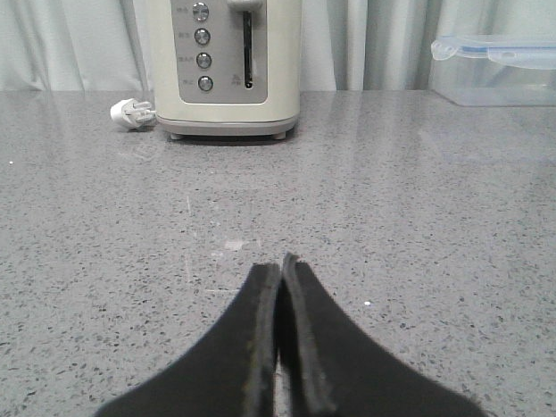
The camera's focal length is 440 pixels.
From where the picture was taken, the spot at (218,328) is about 85 millimeters away.
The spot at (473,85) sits 562 millimeters from the camera.
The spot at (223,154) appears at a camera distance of 424 millimeters.
